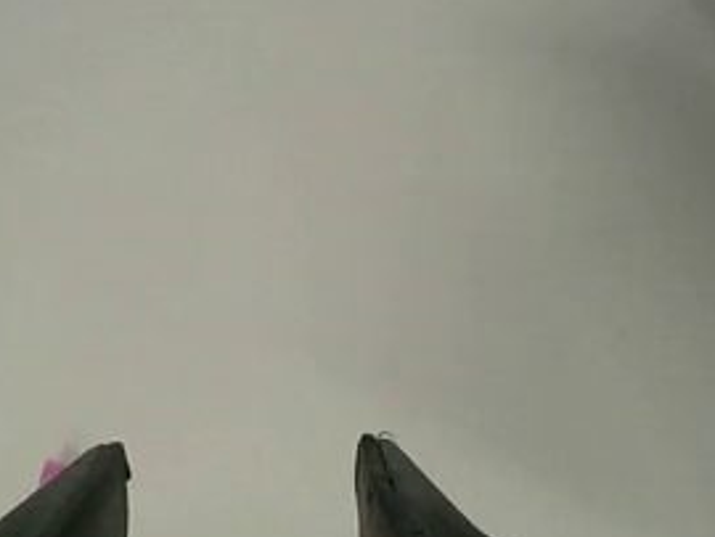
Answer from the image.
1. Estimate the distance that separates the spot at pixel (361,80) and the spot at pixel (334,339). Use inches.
3.3 in
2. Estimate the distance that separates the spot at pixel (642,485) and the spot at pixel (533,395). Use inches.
1.4 in
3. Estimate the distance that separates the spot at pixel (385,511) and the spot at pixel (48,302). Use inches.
10.3 in
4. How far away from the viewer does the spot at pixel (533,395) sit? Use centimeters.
27.8 cm
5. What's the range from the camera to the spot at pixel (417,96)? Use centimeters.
32.2 cm
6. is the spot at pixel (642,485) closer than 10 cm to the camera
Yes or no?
No
